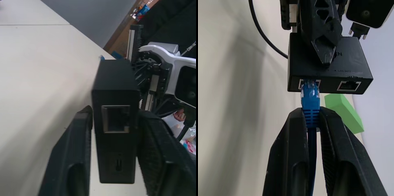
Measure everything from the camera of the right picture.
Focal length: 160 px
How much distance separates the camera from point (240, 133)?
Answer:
From the viewpoint of this photo, point (240, 133) is 16.0 cm away.
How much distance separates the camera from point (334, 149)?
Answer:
From the viewpoint of this photo, point (334, 149) is 6.3 cm away.
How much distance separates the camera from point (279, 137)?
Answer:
From the viewpoint of this photo, point (279, 137) is 7.3 cm away.
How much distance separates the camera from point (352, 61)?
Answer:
From the viewpoint of this photo, point (352, 61) is 10.6 cm away.
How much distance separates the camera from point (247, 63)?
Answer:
From the viewpoint of this photo, point (247, 63) is 21.2 cm away.
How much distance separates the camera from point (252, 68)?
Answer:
From the viewpoint of this photo, point (252, 68) is 21.6 cm away.
